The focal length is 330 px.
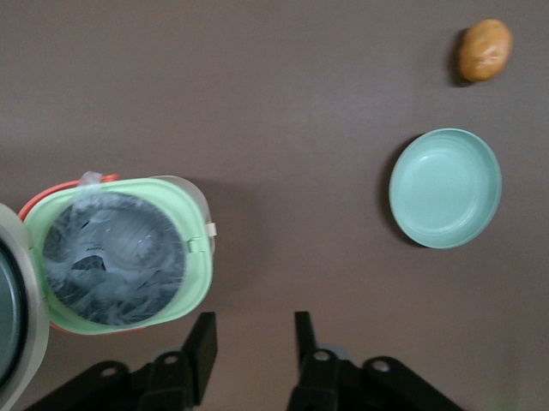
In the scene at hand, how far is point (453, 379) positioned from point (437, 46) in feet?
1.972

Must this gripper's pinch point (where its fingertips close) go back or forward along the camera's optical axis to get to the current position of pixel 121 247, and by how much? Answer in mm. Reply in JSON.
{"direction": "forward", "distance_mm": 174}

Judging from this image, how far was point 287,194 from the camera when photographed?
1.738 feet

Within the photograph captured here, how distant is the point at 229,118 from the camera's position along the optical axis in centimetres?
50.1

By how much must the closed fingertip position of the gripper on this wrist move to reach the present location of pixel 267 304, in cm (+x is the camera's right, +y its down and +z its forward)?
(-0.9, 11.0, 39.4)

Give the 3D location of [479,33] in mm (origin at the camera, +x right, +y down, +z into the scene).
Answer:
(303, -260, 492)

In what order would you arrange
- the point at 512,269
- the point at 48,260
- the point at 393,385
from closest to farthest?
the point at 393,385, the point at 48,260, the point at 512,269

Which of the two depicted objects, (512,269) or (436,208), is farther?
(512,269)

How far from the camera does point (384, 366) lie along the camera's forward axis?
9.9cm

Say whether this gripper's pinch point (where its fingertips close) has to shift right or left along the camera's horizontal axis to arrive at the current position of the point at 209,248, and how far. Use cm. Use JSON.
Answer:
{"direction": "left", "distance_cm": 6.5}

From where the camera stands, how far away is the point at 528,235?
602mm

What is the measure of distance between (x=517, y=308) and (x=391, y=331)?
0.254 metres

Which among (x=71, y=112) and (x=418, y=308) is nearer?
(x=71, y=112)

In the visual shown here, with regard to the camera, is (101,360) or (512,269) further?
(512,269)

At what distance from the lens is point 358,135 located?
53.2 centimetres

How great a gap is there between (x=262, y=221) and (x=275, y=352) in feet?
0.752

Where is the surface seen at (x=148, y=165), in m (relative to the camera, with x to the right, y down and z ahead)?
(-0.194, -0.061, 0.494)

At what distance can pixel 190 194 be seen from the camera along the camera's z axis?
367 mm

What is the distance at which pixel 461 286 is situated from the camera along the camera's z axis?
59.6 cm

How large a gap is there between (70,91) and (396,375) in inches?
21.23

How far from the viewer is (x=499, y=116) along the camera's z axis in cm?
56.1

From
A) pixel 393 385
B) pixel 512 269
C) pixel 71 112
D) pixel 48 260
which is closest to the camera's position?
pixel 393 385

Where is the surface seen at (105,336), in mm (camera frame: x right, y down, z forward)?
(-273, 208, 519)

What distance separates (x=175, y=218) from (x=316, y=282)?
0.300 meters

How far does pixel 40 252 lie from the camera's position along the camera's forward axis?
321mm

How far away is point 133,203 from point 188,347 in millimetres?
243

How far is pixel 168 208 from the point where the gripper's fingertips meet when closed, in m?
0.213
